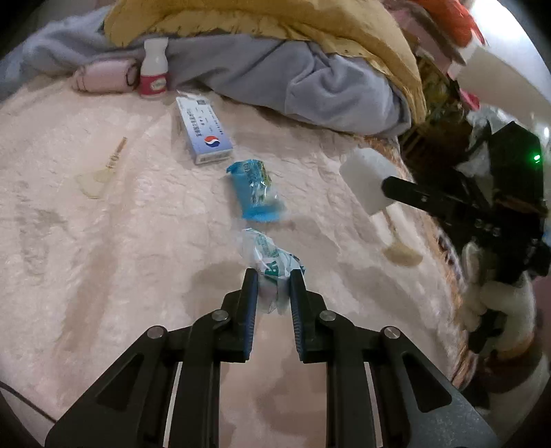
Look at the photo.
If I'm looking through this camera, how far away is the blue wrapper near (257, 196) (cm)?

19.3 centimetres

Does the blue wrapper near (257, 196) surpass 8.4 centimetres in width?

No

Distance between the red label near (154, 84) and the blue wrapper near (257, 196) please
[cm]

27.5 centimetres

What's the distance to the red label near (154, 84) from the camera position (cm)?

24.9 centimetres

